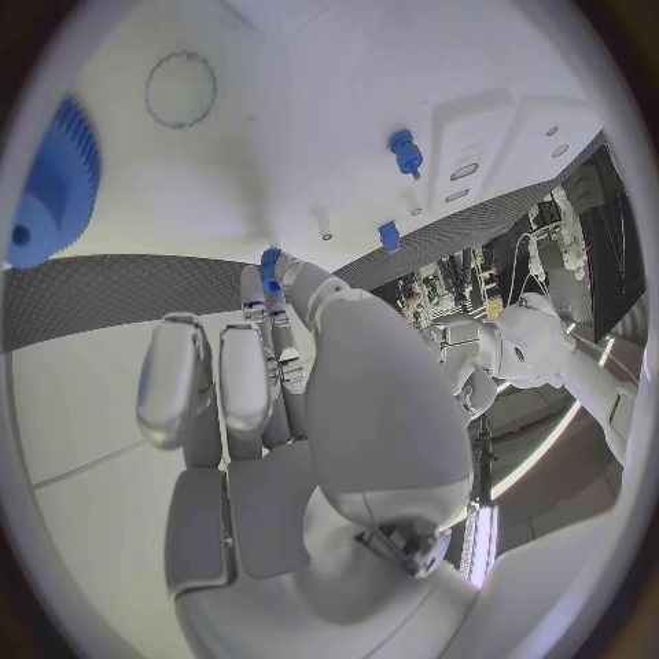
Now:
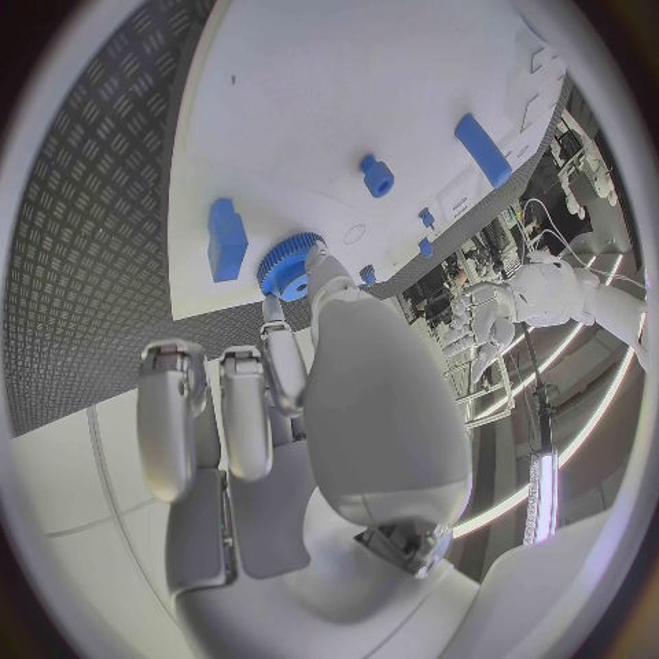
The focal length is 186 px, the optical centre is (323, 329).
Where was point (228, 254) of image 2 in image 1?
moved
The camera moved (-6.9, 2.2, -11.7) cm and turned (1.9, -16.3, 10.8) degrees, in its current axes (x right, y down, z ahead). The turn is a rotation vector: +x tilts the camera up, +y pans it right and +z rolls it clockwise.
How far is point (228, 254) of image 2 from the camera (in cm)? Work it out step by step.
Same point in image 1: it moved, so can't triangulate
Depth ~ 6.7 cm
